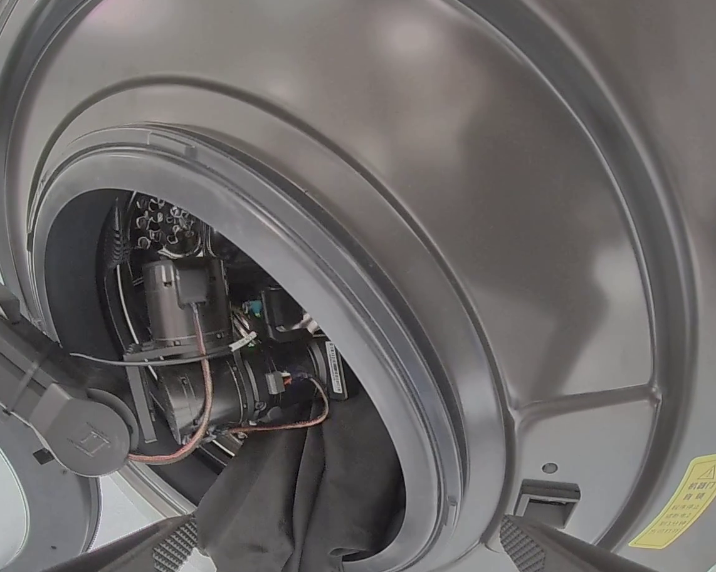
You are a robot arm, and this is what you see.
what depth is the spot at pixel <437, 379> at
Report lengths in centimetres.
9 centimetres
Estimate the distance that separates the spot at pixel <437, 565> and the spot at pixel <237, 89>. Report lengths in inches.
9 inches
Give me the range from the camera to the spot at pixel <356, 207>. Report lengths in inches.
3 inches
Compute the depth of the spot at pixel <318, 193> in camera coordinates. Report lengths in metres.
0.08 metres
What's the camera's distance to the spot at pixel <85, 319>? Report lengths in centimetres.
22 centimetres
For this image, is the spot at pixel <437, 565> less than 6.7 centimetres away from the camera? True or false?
false
